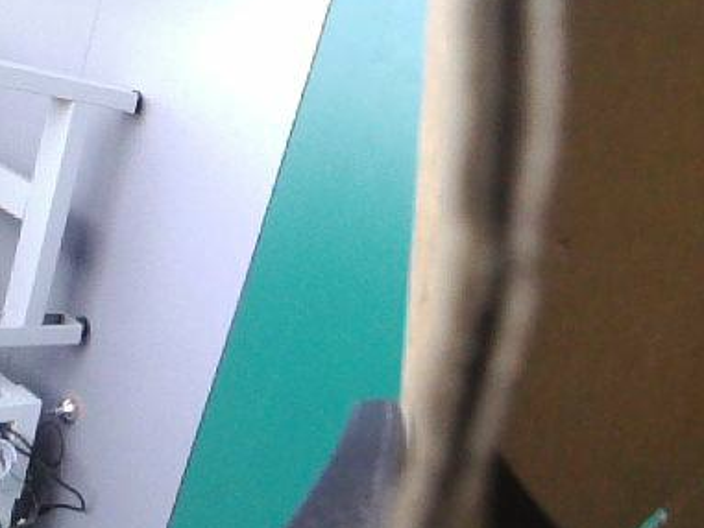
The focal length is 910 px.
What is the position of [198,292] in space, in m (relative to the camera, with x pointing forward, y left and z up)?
(2.354, 0.388, -0.072)

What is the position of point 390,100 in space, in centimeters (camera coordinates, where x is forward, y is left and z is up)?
(55.9, -2.4, 10.1)

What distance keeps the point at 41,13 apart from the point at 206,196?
1.13 m

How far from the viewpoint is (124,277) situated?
2.57m

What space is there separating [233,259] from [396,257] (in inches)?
69.29

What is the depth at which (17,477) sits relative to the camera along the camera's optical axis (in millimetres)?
2669

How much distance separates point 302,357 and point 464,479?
19.60 inches

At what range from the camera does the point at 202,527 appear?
63.4 cm

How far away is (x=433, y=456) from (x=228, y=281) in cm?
220.3

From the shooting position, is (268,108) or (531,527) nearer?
(531,527)

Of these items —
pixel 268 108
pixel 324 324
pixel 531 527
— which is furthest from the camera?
pixel 268 108

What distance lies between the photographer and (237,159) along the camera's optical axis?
2.30 metres

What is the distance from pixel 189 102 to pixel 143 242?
0.40m

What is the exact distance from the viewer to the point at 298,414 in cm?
58.7

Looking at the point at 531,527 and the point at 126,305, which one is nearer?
the point at 531,527

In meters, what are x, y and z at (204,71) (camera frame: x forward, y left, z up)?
(2.425, 0.389, 0.512)

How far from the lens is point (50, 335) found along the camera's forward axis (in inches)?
105.13

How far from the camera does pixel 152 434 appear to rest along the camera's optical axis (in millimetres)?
2416

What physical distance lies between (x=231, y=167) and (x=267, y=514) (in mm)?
1783

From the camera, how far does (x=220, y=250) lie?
90.90 inches

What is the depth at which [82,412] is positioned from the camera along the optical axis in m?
2.64

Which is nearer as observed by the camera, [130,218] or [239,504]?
[239,504]

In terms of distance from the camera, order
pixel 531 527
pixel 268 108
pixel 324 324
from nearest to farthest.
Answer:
1. pixel 531 527
2. pixel 324 324
3. pixel 268 108
